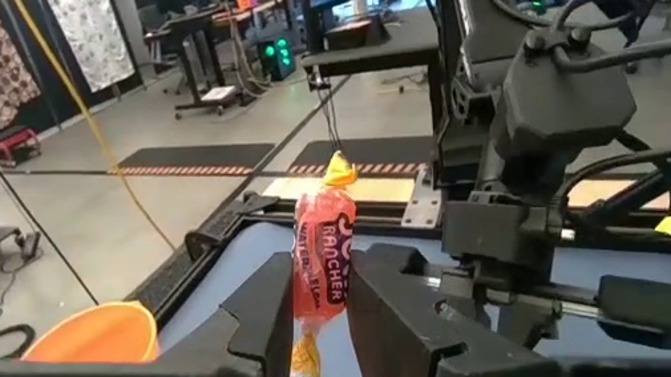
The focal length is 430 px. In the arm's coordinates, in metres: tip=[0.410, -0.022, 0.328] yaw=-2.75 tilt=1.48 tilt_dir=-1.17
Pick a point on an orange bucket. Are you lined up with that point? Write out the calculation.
Orange bucket: pixel (108, 335)
Where the gripper would land if lowered vertically: (315, 275)
Error right in the image ≈ -0.250 m
Error up in the image ≈ 0.285 m (measured in the arm's xy plane; from this camera angle, the point appears below the landing spot)
Image right, in the arm's axes = (cos(yaw), sin(yaw)) = (cos(-2.75), sin(-2.75)) = (-0.924, -0.382)
Image up, in the arm's axes = (-sin(yaw), cos(yaw)) = (0.382, -0.924)
Move = error right × image right + error up × image up = -0.250 × (-0.924, -0.382) + 0.285 × (0.382, -0.924) = (0.340, -0.168) m
Goal = tip + move = (0.410, -0.022) + (0.340, -0.168) = (0.750, -0.190) m
Distance to move = √(0.340² + (-0.168)²) = 0.379 m
Lined up (within 0.02 m)? 0.379 ≥ 0.02, so no
